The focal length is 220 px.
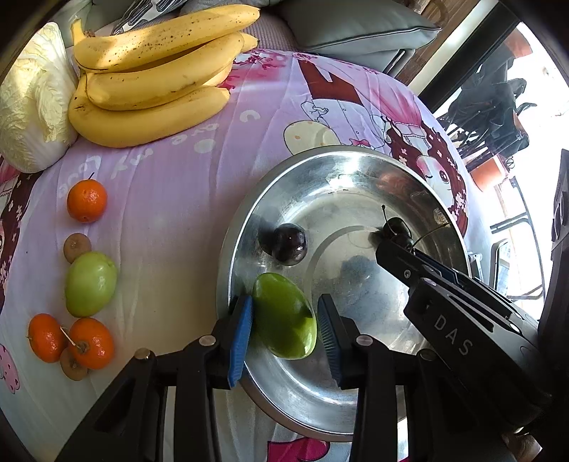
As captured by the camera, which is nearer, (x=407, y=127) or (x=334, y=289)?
(x=334, y=289)

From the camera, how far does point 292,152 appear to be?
0.18 metres

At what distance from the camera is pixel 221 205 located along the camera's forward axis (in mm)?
155

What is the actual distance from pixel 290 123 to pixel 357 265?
15.0 centimetres

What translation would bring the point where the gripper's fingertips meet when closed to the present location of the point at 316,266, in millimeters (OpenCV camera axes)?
(25, -18, 34)

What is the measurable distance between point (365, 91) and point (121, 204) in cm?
34.9

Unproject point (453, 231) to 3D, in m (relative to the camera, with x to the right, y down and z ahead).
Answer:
(0.175, -0.013, 0.174)

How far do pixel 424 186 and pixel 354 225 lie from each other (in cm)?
8.8

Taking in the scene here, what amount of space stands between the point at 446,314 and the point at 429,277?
1.26 inches

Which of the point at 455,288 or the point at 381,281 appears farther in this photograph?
the point at 381,281

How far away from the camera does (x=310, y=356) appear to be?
14.4cm

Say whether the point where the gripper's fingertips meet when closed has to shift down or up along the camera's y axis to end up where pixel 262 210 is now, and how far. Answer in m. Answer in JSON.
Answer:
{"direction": "up", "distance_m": 0.057}

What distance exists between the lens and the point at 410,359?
0.06 meters

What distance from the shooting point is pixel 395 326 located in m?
0.17

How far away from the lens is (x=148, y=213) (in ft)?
0.47

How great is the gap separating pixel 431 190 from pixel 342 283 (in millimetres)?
134

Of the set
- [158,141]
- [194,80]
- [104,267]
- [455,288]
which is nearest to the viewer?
[455,288]

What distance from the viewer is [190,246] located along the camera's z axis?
14.4 centimetres

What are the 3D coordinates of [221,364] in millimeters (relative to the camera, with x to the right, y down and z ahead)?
(-22, 43, 68)

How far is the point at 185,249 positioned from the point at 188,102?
13.7 centimetres

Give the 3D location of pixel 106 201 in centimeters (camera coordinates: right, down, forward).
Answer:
(-14.1, -3.4, 12.9)

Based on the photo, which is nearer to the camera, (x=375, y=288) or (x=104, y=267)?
(x=104, y=267)

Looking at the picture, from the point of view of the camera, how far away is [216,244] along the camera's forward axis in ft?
0.49

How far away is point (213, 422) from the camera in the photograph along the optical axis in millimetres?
43

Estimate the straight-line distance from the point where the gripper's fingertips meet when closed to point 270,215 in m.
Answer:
0.06

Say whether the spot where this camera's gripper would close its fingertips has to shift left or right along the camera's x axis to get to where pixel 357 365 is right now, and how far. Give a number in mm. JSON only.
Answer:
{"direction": "right", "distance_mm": 26}

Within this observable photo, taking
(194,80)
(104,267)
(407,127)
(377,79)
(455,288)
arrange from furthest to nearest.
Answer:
1. (377,79)
2. (407,127)
3. (194,80)
4. (104,267)
5. (455,288)
